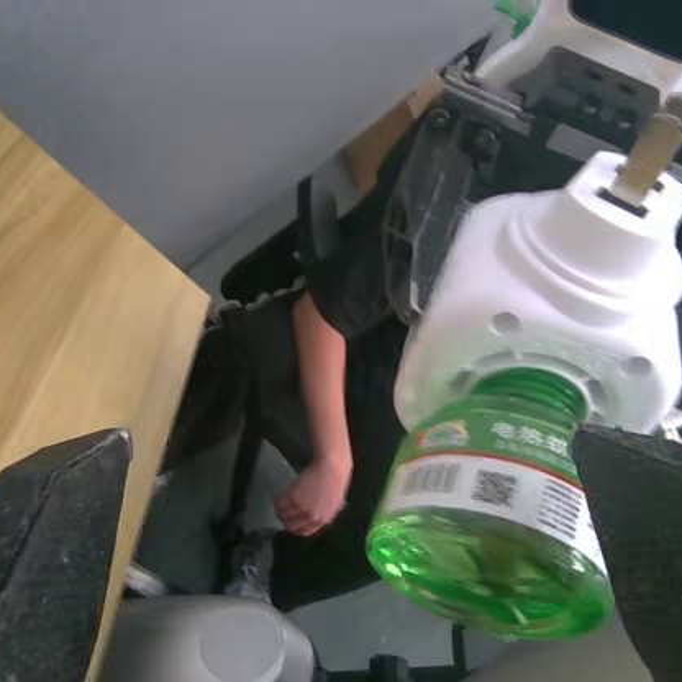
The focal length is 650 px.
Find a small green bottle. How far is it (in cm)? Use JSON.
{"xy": [484, 536], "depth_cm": 10.4}
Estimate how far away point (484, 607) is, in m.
0.111
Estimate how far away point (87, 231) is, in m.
0.505
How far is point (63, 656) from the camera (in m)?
0.074
